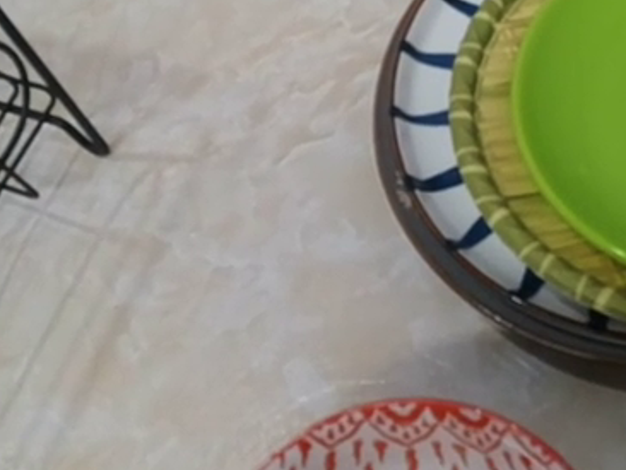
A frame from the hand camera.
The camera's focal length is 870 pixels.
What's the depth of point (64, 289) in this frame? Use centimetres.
36.9 centimetres

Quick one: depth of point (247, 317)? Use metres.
0.334 metres

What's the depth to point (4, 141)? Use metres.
0.424 metres

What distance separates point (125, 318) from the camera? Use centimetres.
35.2 centimetres

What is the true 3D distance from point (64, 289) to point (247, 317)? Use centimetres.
9.0 centimetres

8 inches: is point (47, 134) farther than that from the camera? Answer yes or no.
yes

